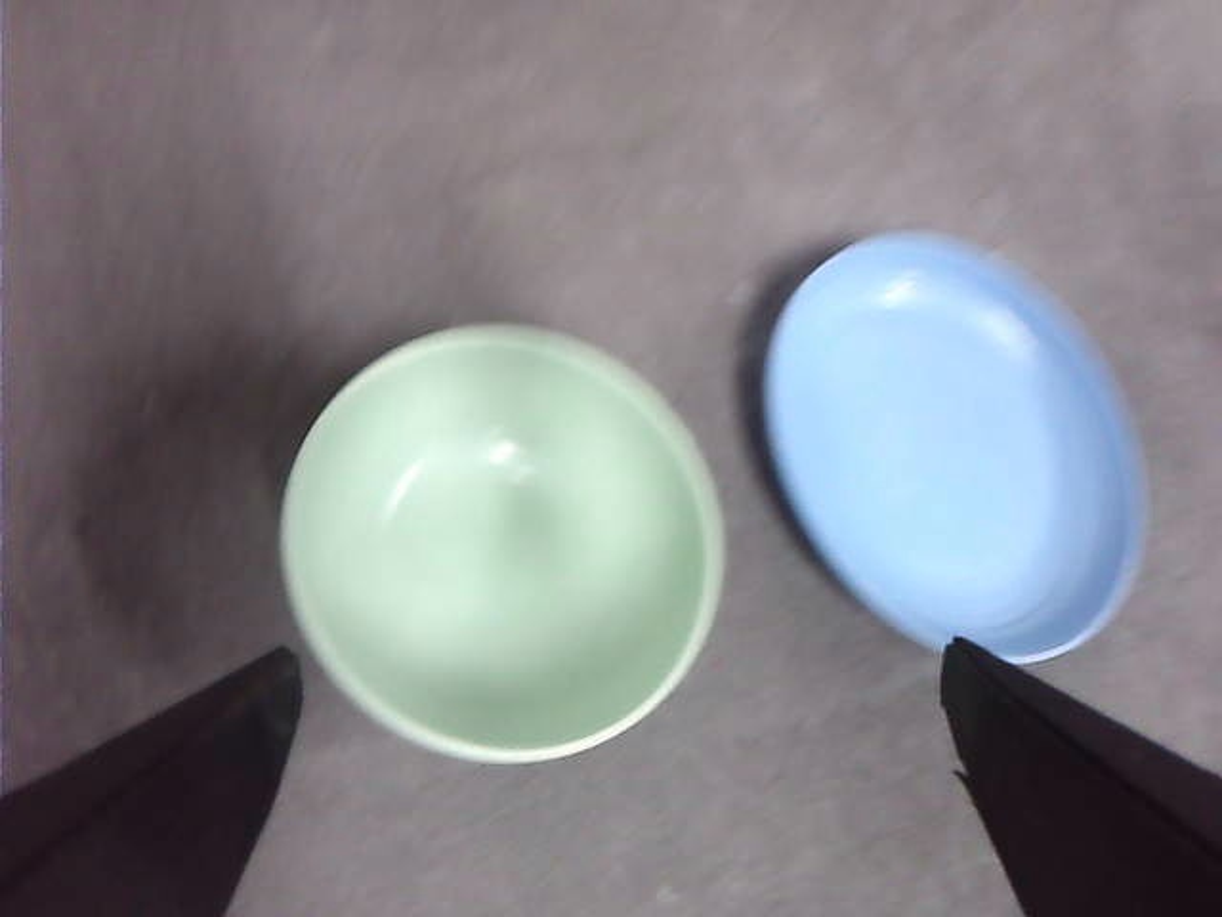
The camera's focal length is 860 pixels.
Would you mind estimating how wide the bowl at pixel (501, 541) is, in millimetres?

approximately 143 mm

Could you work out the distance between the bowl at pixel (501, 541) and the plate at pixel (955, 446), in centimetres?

approximately 22 cm

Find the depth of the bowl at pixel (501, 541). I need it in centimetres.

approximately 33 cm

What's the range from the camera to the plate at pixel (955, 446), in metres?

approximately 0.41 m

